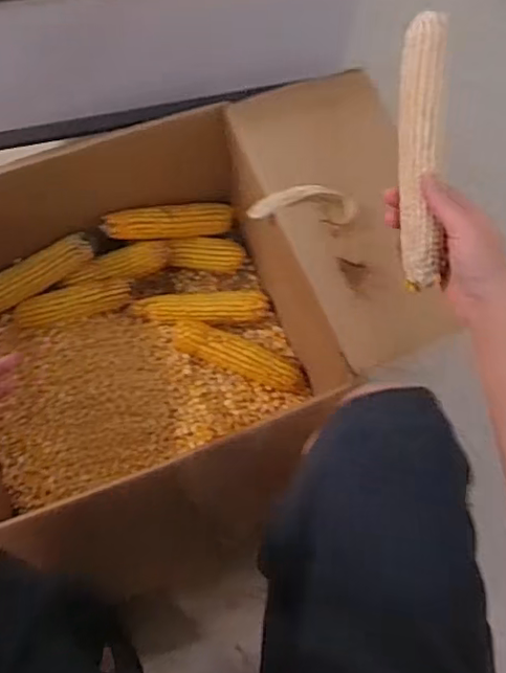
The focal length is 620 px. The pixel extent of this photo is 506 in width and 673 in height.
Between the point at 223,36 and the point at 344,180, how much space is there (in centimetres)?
40.0

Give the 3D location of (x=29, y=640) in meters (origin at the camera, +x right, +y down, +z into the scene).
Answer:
(-0.170, 0.231, 0.475)

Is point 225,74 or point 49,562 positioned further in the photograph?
point 225,74

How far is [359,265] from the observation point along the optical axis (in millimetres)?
727

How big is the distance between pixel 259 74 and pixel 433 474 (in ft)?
2.640

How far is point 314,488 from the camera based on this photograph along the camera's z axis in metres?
0.517

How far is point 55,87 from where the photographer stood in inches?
35.12

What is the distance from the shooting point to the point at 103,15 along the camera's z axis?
86.9 centimetres

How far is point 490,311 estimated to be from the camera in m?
0.454

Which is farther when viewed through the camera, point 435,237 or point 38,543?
point 38,543

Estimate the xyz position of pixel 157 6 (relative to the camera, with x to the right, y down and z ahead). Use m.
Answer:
(-0.142, -0.493, 0.907)

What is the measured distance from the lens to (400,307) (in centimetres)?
74.5

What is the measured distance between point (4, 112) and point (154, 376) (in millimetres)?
442

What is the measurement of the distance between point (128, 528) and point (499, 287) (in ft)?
1.549

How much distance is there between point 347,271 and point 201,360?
1.026 ft

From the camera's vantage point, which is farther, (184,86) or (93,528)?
(184,86)

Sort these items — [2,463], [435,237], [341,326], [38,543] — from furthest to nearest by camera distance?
[2,463], [341,326], [38,543], [435,237]

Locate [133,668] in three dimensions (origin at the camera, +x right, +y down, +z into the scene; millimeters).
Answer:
(-156, 434, 819)

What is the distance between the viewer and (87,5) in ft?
2.781

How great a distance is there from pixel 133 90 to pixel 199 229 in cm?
24.4

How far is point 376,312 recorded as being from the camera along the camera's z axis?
0.740 metres

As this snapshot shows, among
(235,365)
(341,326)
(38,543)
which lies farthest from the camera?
(235,365)

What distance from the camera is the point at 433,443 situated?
480 mm
